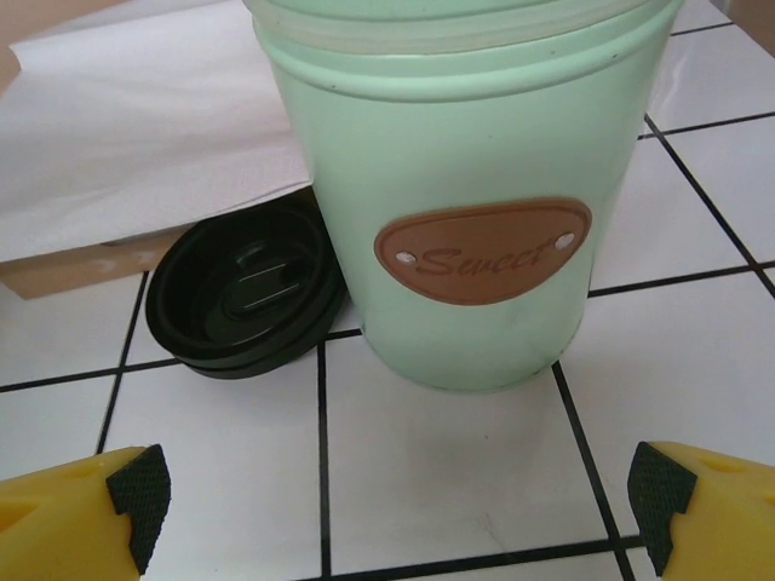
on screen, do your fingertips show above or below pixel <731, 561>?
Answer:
above
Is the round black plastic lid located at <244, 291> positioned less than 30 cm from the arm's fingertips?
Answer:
yes
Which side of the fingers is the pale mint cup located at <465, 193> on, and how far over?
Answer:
right 1.6 cm
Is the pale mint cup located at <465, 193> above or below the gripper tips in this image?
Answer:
above
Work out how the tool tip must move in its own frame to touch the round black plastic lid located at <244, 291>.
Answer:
left 7.0 cm, down 2.6 cm and forward 13.5 cm
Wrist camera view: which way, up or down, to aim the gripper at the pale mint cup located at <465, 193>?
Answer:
up
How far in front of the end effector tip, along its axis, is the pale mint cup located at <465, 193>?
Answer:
around 4.3 cm
